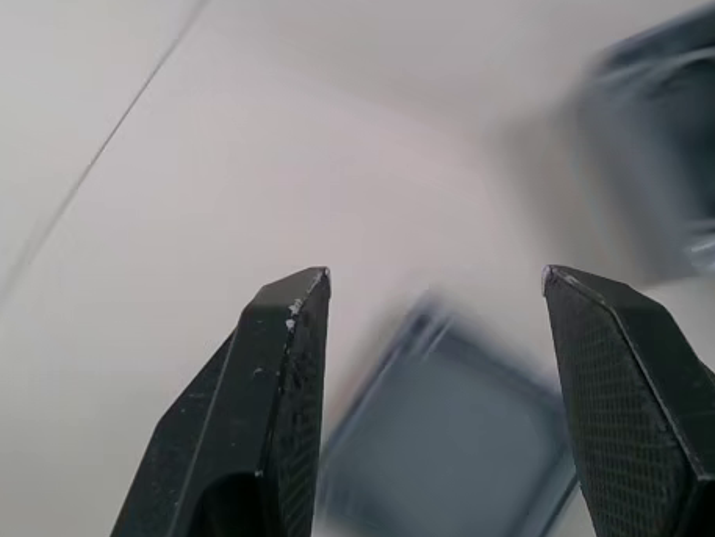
1. Find the distance between the spot at 434,501 and the camera. I need it in cm.
Around 18.8 centimeters.
2. Is it the spot at 657,97 or the spot at 182,93 that's farther from the camera?
The farther one is the spot at 182,93.
3. Tell me the distance from the viewpoint to the spot at 589,381. I need it in cm.
It's about 8.2 centimeters away.
4. Range to the spot at 129,171 (cm)?
Roughly 22.1 centimeters.
5. Compute the depth of the spot at 344,396 in camera coordinates. I need it in cm.
Depth: 20.0 centimeters.
